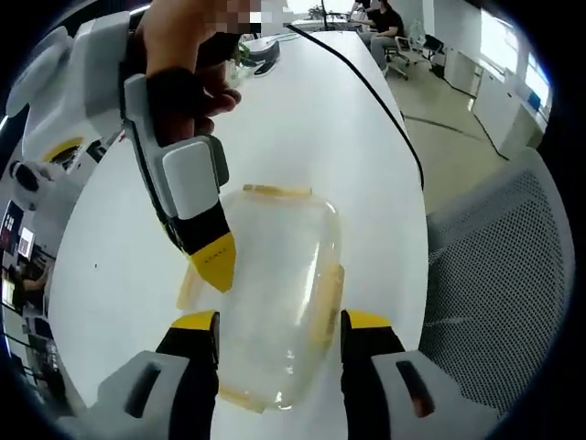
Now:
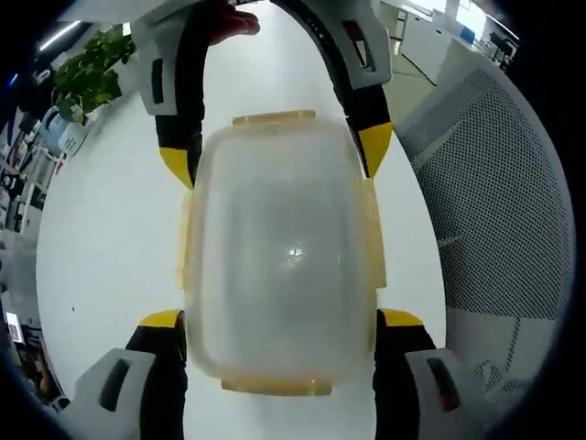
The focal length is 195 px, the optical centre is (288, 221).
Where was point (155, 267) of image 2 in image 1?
[181, 274]
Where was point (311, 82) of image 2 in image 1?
[367, 146]
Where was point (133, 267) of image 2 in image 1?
[163, 265]
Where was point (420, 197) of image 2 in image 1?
[425, 296]
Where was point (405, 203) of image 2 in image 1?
[406, 299]
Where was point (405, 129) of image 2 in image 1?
[438, 222]
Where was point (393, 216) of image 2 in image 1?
[389, 308]
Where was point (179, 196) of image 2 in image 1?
hidden
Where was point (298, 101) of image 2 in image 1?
[347, 167]
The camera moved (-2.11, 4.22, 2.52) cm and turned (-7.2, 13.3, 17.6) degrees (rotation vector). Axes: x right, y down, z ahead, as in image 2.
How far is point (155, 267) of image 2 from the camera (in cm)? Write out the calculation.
Match in image 1: (181, 274)
Lens distortion: too large to triangulate
Depth: about 17.6 cm
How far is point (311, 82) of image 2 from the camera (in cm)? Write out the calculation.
Match in image 1: (367, 146)
Lens distortion: too large to triangulate
Depth: about 23.7 cm
